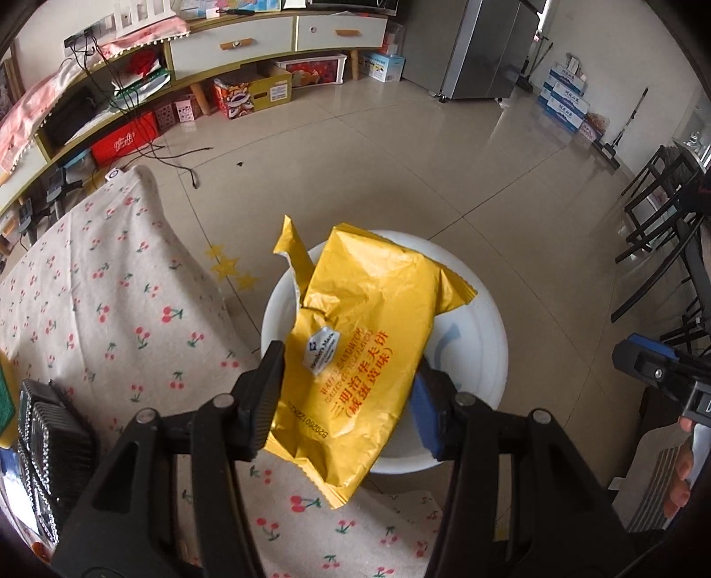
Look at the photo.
Checking the spot at pixel 303,113 against the bin located at 480,338, the farther from the camera turns out to be the spot at pixel 303,113.
The estimated depth of the spot at pixel 148,233 from the camera is 19.4 cm.
The scene depth at the spot at pixel 444,246 is 62.5 cm.
